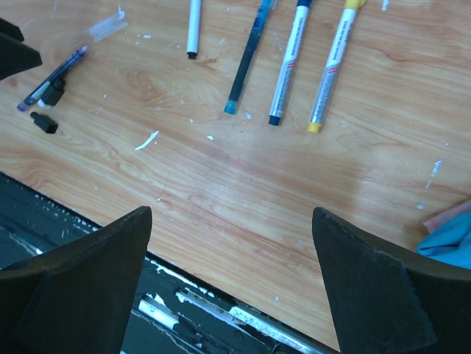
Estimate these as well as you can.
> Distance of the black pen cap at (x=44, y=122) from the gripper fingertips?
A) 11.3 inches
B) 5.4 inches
A) 11.3 inches
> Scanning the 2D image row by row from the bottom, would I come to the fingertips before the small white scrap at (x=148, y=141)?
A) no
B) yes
B) yes
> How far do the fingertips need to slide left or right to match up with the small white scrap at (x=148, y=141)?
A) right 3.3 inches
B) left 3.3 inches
B) left 3.3 inches
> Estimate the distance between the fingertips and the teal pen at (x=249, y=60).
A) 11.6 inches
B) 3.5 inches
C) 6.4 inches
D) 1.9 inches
C) 6.4 inches
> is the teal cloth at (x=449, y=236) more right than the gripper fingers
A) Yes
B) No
A) Yes
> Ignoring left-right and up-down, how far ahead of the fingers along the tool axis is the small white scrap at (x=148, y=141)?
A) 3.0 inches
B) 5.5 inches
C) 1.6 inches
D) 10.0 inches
B) 5.5 inches
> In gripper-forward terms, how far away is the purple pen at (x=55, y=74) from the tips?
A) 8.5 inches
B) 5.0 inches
A) 8.5 inches
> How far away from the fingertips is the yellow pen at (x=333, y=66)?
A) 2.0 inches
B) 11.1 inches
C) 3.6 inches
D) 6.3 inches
D) 6.3 inches
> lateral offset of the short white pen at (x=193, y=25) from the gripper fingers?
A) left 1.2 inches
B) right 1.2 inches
A) left 1.2 inches
